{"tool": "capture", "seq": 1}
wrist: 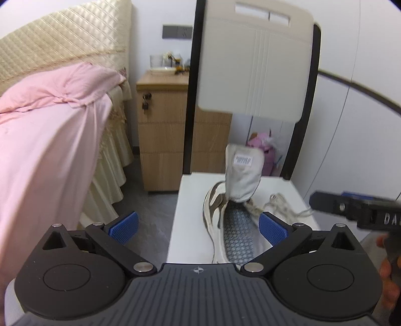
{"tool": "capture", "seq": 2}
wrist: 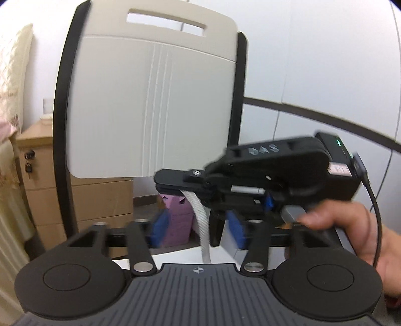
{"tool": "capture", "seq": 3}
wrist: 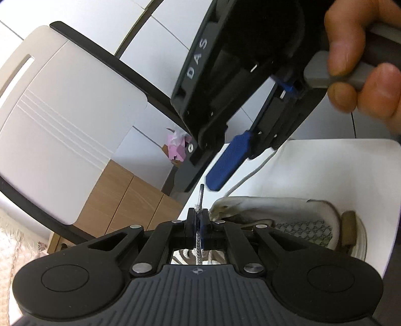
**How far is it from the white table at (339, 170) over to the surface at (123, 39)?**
around 70.5 cm

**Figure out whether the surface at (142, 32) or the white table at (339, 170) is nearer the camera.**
the white table at (339, 170)

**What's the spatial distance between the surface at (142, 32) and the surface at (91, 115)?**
around 34.3 cm

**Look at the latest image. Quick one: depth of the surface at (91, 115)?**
around 33.3 cm

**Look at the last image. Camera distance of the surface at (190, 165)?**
around 18.6 cm

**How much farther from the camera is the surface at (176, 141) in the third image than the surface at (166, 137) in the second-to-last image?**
56.5 cm

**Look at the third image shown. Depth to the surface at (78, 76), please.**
around 31.0 cm

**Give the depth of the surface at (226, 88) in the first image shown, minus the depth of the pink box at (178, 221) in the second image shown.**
-44.5 cm

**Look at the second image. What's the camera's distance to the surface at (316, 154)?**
around 11.4 cm

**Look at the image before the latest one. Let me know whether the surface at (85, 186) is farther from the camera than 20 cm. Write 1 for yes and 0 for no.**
1

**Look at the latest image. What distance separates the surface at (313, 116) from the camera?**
around 51.0 cm

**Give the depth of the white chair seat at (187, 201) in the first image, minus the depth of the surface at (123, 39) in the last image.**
-7.5 cm

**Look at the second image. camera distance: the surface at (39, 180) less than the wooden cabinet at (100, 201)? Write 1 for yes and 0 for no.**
1

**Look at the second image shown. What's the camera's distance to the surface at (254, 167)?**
around 13.4 cm

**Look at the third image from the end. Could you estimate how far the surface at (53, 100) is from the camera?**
around 47.9 cm

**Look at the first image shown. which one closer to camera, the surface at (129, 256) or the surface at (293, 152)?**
the surface at (129, 256)

